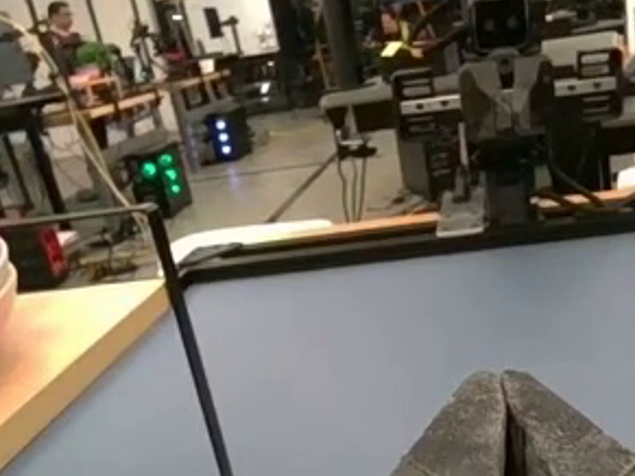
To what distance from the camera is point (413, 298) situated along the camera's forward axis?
649 millimetres

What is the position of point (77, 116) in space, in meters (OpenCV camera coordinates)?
(-1.535, -0.780, 5.027)

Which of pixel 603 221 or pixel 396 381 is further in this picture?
pixel 603 221

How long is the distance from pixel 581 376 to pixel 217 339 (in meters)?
0.331

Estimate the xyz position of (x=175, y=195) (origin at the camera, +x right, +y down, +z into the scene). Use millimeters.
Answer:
(-1040, -310, 5659)

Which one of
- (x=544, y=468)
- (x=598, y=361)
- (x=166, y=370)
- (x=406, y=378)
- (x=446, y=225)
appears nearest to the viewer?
(x=544, y=468)

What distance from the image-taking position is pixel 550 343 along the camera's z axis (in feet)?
1.651

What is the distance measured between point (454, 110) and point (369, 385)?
0.781 feet

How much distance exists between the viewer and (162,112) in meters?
5.903

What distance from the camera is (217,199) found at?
5.463 meters

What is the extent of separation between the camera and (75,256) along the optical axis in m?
4.952

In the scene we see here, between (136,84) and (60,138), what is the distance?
719 mm

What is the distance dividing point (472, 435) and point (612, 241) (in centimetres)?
66.6

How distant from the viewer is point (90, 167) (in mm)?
5276

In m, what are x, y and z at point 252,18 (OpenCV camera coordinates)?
(-0.467, -1.672, 5.721)

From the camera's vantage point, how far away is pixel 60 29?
211.02 inches

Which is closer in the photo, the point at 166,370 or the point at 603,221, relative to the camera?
the point at 166,370

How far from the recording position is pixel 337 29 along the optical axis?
1142 millimetres

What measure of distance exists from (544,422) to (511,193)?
684mm

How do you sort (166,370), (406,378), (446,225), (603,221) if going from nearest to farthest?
(406,378), (166,370), (603,221), (446,225)

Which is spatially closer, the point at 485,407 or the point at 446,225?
the point at 485,407

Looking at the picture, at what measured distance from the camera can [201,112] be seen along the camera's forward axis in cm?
590.4

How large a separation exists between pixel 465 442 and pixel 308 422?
41.0 centimetres
